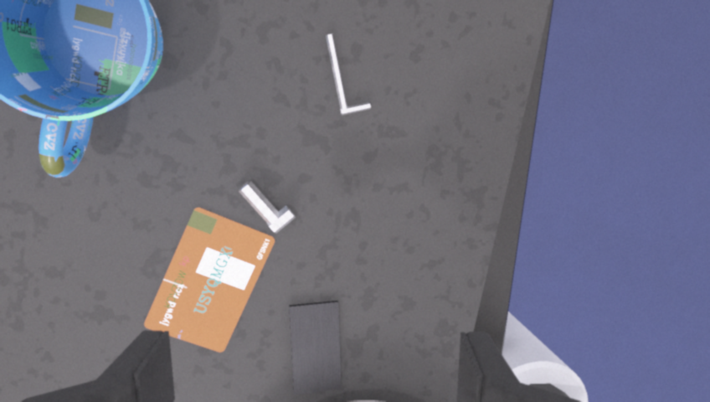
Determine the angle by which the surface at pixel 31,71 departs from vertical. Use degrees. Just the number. 6
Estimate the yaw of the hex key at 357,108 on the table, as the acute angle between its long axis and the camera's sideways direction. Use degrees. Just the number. 79
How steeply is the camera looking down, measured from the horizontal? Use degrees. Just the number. 73
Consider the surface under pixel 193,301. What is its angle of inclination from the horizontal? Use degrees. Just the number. 0
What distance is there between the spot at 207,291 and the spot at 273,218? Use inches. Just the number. 2.6
